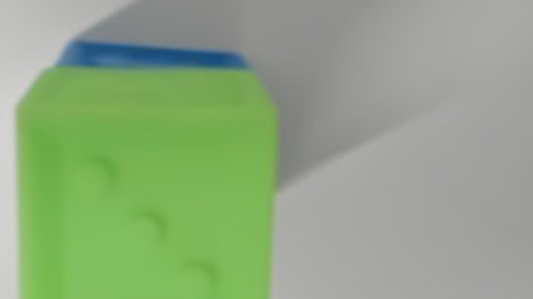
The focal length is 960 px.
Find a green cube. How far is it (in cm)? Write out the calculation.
Position in the image: (148, 146)
Endpoints: (20, 194), (273, 198)
Size in pixels = √((273 - 20)² + (198 - 194)²) = 253 px
Actual size ≈ 5.2 cm
Depth = focal length · actual size / size in pixels = 960 · 5.2 / 253 = 19.7 cm
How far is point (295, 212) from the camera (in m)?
0.31
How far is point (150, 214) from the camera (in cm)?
19.9
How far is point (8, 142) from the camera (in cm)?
30.1
